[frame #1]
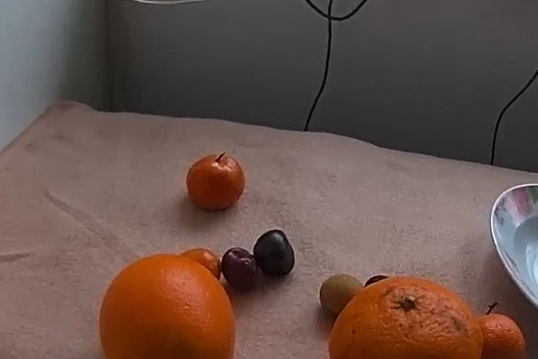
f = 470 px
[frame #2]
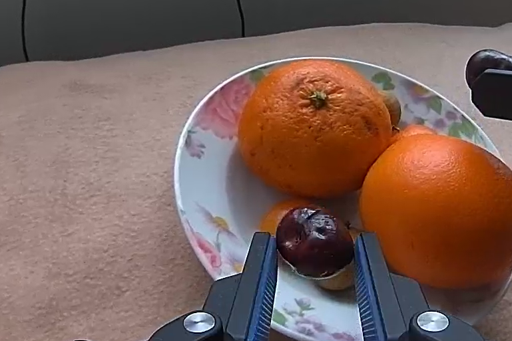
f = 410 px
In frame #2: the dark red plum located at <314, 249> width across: 0.024 meters
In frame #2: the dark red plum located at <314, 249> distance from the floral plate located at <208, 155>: 0.095 meters
